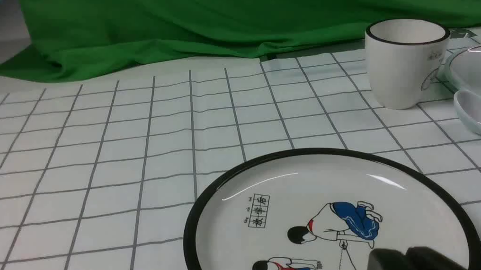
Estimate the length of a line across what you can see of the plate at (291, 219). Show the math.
Real size ≈ 19.5 cm
Edges: (183, 245), (478, 238)
Apparent size = sqrt((478 - 183)^2 + (245 - 238)^2) = 295 px
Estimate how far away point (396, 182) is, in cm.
33.9
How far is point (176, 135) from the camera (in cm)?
45.9
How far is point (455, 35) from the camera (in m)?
0.58
